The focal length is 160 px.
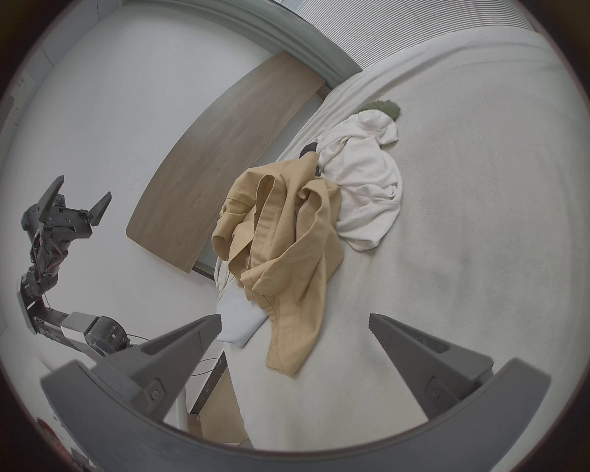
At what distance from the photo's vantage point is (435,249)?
4.26 inches

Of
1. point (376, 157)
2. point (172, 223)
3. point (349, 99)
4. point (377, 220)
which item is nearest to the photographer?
point (377, 220)

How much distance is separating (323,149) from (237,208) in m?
0.19

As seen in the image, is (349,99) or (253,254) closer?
(253,254)

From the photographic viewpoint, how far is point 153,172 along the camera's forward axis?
1.924ft

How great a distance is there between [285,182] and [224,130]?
0.75 m

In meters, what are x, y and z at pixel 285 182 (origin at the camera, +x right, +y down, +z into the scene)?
(-0.012, -0.067, 0.192)

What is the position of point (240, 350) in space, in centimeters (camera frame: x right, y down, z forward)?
(-10.1, 20.9, 24.7)

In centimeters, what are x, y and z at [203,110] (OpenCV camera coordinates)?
(-49.5, -68.3, 64.6)

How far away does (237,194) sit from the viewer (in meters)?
0.27

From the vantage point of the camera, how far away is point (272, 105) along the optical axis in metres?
0.74

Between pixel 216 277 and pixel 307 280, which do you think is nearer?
pixel 307 280

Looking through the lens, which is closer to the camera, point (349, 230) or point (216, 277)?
point (349, 230)

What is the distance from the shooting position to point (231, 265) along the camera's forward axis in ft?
0.83

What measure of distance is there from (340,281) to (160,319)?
1.08m

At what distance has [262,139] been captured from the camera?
0.75 m

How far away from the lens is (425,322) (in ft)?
0.29

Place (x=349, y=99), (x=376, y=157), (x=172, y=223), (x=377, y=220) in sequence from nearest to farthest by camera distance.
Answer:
(x=377, y=220) → (x=376, y=157) → (x=349, y=99) → (x=172, y=223)

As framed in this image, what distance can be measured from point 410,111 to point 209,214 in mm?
802

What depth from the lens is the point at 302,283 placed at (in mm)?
180

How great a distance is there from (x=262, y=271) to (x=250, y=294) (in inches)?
3.18

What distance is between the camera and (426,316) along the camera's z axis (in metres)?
0.09

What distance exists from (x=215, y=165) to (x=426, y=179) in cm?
80.8
